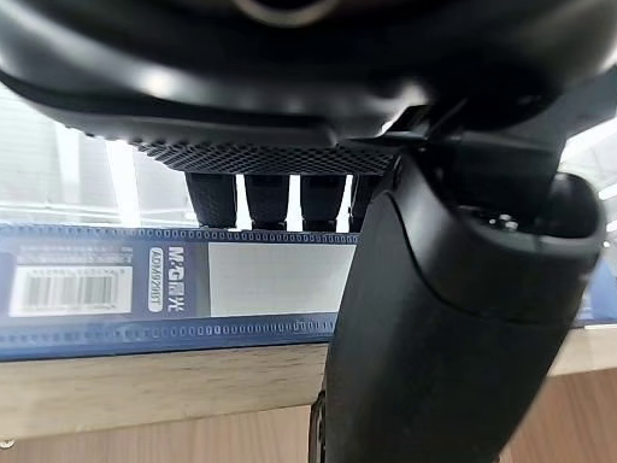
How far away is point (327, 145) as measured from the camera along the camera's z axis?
6.7 centimetres

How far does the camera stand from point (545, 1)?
0.147 ft

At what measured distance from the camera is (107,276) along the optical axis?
0.337 ft

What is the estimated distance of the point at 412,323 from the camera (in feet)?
0.18

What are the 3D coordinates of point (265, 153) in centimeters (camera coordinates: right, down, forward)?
(-1.0, -1.7, 8.2)

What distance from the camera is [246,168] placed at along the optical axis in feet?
0.29

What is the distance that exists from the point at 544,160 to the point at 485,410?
0.04m

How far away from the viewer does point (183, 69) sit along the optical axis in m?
0.05

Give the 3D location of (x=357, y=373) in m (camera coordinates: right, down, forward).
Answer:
(0.009, 0.026, 0.066)

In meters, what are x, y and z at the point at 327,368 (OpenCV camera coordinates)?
(0.004, 0.031, 0.082)

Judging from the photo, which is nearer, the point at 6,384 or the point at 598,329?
the point at 6,384

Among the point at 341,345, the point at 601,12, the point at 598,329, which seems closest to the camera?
the point at 601,12

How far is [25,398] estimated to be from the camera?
86mm

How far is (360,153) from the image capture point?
0.264 feet

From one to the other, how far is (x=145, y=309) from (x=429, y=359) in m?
0.08

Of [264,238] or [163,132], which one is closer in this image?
[163,132]

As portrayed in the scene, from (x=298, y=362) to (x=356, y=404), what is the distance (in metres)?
0.04

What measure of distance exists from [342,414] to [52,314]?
0.08m

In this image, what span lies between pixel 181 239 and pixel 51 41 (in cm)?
7.0

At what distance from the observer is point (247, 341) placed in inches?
4.18

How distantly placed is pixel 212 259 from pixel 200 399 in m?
0.04

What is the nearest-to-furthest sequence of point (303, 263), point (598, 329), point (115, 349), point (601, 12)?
point (601, 12)
point (115, 349)
point (303, 263)
point (598, 329)

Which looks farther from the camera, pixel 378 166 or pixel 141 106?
pixel 378 166
